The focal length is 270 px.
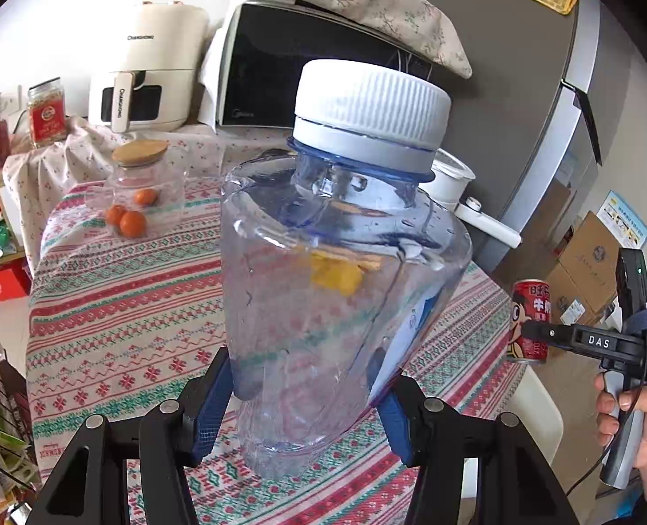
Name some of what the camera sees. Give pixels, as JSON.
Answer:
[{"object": "clear plastic bottle", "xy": [338, 268]}]

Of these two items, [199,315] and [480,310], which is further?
[480,310]

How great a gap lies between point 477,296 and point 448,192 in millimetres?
200

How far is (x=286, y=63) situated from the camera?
1.251ft

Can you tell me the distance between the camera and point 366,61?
0.43 meters

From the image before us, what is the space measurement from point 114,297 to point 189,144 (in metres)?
0.33

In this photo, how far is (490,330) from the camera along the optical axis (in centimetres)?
39.3

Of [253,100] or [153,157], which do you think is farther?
[253,100]

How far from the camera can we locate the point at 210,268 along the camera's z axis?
1.084ft

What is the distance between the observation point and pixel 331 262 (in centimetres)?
4.9

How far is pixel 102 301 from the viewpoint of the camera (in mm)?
238

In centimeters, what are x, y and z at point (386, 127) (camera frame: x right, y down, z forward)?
(1.3, -2.7, 4.8)

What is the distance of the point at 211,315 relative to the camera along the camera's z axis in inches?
10.97

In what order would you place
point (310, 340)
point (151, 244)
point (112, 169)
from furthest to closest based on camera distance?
point (112, 169)
point (151, 244)
point (310, 340)

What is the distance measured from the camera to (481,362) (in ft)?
1.09

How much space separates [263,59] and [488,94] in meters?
0.58

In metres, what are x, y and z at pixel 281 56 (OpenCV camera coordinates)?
(-0.063, -0.357, 0.366)

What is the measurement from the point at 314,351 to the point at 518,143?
2.407 feet
